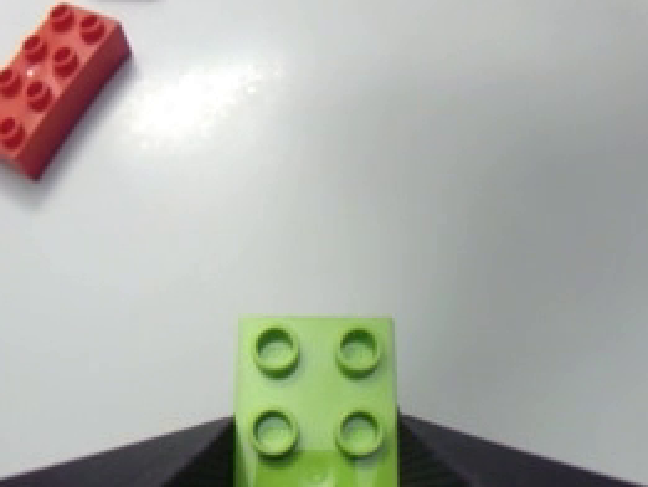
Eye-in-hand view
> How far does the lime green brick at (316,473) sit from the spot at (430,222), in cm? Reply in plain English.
It's about 10.2 centimetres.
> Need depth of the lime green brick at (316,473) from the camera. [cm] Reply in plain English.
It's 10.6 centimetres away.
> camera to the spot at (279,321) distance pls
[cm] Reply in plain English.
The spot at (279,321) sits about 11.7 centimetres away.
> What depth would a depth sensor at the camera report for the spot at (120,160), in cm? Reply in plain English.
I'd say 18.7 centimetres.
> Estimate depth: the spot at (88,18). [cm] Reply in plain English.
Its depth is about 18.1 centimetres.
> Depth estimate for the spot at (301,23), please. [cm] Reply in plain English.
It's about 20.9 centimetres away.
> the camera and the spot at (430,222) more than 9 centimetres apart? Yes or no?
Yes.
